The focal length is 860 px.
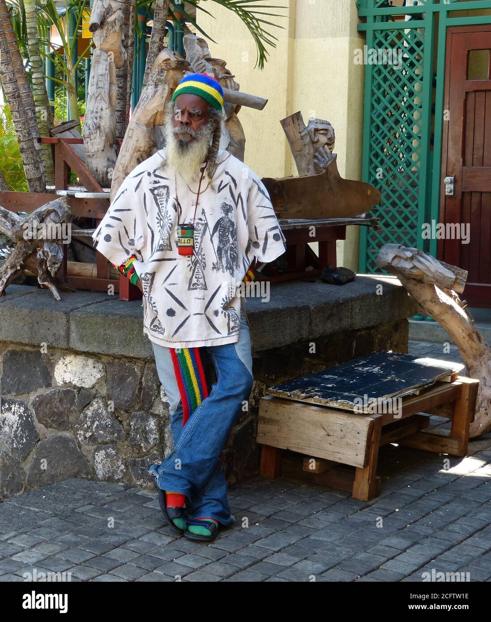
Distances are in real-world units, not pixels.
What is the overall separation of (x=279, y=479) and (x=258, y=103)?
6.80 feet

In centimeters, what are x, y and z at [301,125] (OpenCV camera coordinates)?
(36, -120, 557)

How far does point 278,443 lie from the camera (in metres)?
4.32

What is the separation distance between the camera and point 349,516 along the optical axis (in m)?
3.99

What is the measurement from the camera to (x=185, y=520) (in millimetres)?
3754

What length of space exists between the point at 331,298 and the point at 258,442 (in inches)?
39.1

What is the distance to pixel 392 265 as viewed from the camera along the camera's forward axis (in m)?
5.25

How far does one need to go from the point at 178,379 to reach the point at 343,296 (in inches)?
60.3

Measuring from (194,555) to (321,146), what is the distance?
2.96 meters

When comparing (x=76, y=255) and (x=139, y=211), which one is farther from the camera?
(x=76, y=255)

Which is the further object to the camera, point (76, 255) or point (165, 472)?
point (76, 255)

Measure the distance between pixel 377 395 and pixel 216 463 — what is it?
91cm

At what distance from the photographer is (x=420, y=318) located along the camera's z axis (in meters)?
8.30

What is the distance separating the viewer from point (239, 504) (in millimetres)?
4133

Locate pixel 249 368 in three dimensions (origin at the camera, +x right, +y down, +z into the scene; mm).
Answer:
(18, 251, 3789)

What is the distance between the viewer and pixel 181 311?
371 centimetres

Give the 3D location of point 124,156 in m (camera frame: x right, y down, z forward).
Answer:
(-0.64, -0.82, 4.58)

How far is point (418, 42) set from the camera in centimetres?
821

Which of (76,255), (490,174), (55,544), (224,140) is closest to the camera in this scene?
(55,544)

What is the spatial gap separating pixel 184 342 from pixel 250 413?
2.99ft

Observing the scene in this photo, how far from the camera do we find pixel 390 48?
829 centimetres

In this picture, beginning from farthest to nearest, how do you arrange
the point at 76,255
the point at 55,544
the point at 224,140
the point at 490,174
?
1. the point at 490,174
2. the point at 76,255
3. the point at 224,140
4. the point at 55,544

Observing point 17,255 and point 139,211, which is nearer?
point 139,211
